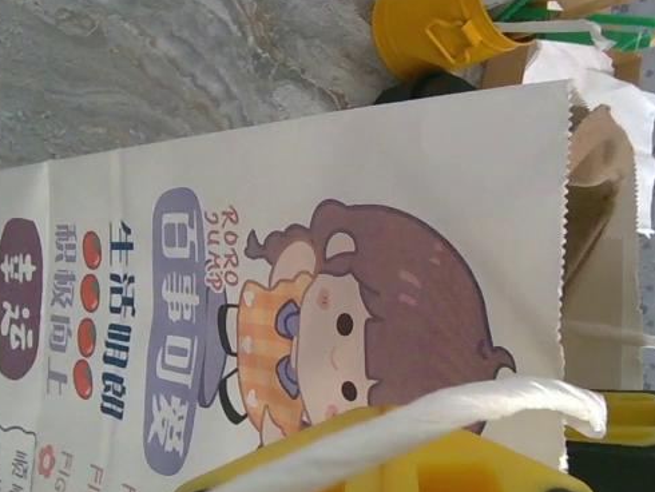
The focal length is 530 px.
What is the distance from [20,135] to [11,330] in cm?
11.6

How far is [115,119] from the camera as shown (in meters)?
0.334

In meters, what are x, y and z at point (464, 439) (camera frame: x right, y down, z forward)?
(0.020, 0.028, 0.075)

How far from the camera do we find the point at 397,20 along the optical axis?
427 mm

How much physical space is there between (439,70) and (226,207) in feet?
1.060

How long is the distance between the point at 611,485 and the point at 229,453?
0.318 ft

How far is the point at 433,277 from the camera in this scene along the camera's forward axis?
11.8 cm

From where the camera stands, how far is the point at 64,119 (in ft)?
1.044

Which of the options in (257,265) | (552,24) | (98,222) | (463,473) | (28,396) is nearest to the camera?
(463,473)

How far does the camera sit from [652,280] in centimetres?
74.0

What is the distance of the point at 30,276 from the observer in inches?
9.58

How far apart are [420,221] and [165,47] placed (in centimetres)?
29.3

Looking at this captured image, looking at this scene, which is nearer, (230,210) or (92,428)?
(230,210)

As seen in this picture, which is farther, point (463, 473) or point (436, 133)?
point (436, 133)

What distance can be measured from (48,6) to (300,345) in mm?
289

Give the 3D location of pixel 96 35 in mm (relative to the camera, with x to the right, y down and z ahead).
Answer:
(-141, -129, 330)

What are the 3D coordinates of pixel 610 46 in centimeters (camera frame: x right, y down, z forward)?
(17.8, -12.6, 31.4)

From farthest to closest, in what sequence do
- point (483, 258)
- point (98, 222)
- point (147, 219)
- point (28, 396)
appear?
point (28, 396) → point (98, 222) → point (147, 219) → point (483, 258)

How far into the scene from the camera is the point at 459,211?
114 mm

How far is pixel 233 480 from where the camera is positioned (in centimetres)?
6.7

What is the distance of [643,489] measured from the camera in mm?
105

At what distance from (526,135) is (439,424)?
64mm

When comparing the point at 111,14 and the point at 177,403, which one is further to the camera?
the point at 111,14
